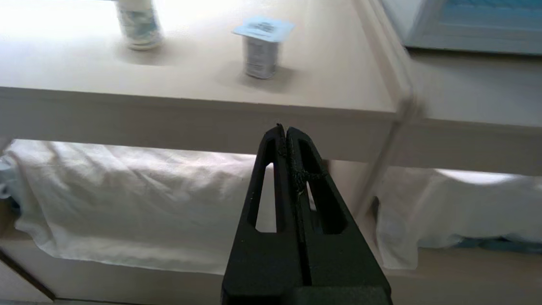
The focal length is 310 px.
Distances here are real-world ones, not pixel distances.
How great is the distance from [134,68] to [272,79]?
190mm

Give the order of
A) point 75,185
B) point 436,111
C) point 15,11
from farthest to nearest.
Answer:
point 75,185 > point 15,11 > point 436,111

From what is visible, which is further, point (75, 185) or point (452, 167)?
point (75, 185)

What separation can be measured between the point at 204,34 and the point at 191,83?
0.454 ft

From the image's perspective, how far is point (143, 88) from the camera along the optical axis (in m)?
0.40

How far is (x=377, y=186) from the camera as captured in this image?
1.699 feet

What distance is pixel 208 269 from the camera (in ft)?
2.48

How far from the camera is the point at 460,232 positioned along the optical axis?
30.08 inches

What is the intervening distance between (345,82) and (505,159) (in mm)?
248

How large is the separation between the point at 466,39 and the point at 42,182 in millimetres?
889

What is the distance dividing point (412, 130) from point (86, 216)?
2.442ft

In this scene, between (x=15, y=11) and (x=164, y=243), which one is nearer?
(x=15, y=11)

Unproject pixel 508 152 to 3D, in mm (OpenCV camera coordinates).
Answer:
(322, 0, 438)

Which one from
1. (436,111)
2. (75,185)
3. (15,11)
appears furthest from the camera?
(75,185)

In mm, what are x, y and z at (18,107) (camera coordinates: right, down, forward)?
(-336, -60, 407)

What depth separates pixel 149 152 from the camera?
732 millimetres

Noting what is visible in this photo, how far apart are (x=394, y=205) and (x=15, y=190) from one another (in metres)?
0.91

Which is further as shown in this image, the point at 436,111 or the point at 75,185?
the point at 75,185

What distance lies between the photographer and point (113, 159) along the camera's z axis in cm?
72.5

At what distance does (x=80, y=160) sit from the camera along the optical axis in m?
0.72

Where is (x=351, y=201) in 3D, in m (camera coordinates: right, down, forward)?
(0.140, 0.086, 0.557)

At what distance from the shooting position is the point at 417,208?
732 millimetres

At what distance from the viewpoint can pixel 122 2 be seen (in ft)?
1.33
